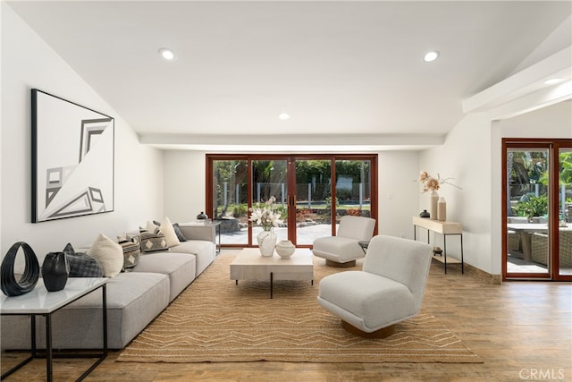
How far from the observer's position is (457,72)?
3934mm

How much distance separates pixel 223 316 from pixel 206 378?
41.8 inches

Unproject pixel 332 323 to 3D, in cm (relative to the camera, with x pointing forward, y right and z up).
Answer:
(312, 44, -125)

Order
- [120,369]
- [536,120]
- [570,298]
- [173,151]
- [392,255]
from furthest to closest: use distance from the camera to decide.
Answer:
[173,151] > [536,120] > [570,298] > [392,255] > [120,369]

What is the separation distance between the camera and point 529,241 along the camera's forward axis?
4.75 m

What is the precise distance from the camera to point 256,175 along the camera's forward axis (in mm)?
6977

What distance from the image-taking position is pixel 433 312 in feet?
11.3

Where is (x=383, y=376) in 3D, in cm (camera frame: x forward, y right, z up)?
(228, 68, -128)

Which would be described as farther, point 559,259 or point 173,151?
point 173,151

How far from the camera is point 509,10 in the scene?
10.0 feet

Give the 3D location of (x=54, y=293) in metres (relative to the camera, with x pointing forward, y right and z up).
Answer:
(2.22, -1.56, -0.69)

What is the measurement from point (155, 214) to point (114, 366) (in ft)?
14.1

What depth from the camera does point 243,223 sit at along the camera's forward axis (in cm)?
698

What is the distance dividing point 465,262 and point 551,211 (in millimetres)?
1354

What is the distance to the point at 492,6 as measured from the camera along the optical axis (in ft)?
9.91

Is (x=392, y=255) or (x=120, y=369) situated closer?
(x=120, y=369)

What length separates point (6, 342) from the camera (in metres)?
2.55

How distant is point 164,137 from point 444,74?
14.6 ft

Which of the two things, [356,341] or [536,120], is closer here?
[356,341]

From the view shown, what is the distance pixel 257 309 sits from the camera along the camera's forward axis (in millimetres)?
3496

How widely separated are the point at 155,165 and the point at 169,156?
20.7 inches

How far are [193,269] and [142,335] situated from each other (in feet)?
5.16

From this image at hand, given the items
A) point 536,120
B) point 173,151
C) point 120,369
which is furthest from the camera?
point 173,151
